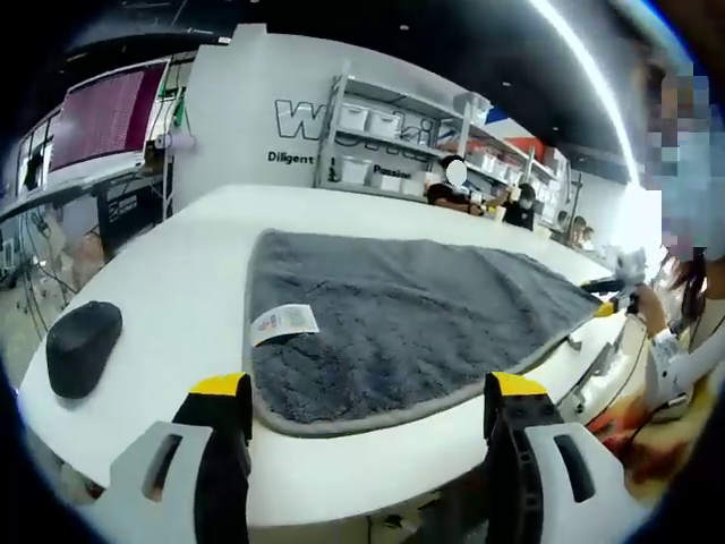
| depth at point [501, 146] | 297cm |
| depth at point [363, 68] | 217cm |
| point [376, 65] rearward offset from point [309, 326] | 202cm |
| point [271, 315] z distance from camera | 17cm |
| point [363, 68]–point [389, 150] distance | 118cm |
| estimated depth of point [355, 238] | 41cm |
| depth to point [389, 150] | 279cm |
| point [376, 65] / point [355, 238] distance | 311cm |
